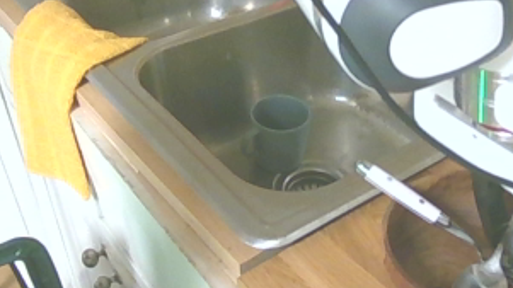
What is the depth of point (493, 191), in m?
0.55
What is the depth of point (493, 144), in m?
0.51
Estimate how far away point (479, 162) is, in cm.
53.3
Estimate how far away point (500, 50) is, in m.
0.40
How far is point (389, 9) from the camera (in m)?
0.36
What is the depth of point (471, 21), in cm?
37.6
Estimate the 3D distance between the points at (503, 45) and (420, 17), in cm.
6.1
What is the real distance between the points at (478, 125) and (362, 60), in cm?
14.6
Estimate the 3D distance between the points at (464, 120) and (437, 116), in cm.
3.2
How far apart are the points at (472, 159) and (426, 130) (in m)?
0.06
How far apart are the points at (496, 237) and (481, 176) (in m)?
0.07
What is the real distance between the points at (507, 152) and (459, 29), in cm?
15.4
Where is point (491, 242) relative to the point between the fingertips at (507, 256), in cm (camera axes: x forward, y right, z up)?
-0.4, -1.5, 1.3
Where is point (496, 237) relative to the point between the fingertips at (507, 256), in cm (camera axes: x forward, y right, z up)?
-0.4, -1.0, 1.7
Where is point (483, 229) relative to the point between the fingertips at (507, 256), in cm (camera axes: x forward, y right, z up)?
-0.6, -2.3, 2.5
